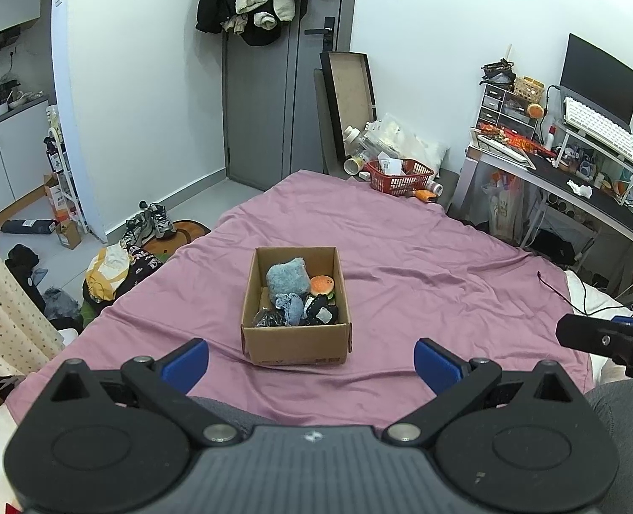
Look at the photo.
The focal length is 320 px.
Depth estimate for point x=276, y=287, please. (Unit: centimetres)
51.8 cm
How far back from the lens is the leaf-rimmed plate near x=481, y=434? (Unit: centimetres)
leaf-rimmed plate not visible
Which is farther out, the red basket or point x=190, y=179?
point x=190, y=179
